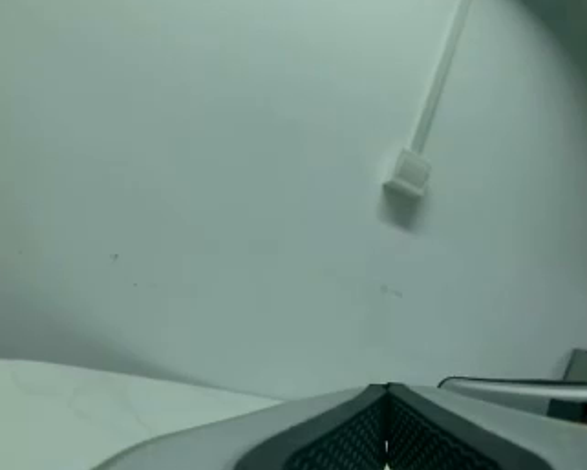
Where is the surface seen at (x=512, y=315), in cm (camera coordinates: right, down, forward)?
(67.7, 26.0, 66.1)

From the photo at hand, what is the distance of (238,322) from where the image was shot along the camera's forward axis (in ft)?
1.951

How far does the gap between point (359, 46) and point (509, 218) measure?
634 millimetres

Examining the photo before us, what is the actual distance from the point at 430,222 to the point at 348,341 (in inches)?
14.00

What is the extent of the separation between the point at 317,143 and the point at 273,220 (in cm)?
18.8

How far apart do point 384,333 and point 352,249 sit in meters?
0.229

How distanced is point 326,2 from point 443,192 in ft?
1.825

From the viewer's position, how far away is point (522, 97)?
0.626 m

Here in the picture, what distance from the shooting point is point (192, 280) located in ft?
1.919

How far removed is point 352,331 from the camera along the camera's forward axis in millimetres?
615

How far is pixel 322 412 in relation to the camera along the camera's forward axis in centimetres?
8.1

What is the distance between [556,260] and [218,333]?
3.546ft

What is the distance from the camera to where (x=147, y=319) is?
578 millimetres

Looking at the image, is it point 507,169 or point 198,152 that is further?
point 507,169

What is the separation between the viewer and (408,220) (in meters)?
0.614

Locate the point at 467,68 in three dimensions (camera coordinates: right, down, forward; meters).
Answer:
(0.447, -0.487, 0.605)

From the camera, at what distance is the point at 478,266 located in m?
0.638

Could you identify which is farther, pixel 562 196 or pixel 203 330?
pixel 562 196

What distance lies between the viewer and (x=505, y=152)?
629 millimetres

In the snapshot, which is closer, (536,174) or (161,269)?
(161,269)

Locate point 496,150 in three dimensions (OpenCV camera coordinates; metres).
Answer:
(0.557, -0.258, 0.626)
